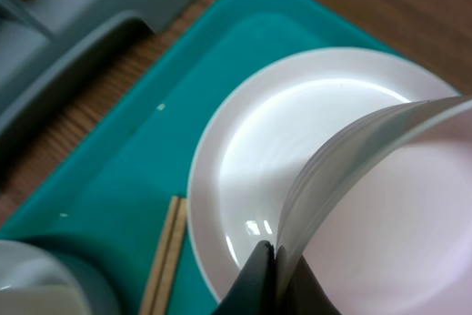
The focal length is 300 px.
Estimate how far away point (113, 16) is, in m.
0.191
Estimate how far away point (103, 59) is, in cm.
21.3
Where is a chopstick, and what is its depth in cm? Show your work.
Position in the image: (162, 277)
Endpoints: (155, 254), (177, 260)
Apparent size = √((177 - 155)² + (260 - 254)²) = 23 px
True size ≈ 1.4 cm
Depth = focal length × true size / apparent size = 300 × 1.4 / 23 = 18.3 cm
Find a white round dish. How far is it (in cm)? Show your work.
Position in the image: (327, 86)
Endpoints: (189, 228), (389, 54)
Apparent size = √((389 - 189)² + (228 - 54)²) = 265 px
True size ≈ 16.6 cm
Depth = focal length × true size / apparent size = 300 × 16.6 / 265 = 18.8 cm
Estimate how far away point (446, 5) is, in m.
0.225
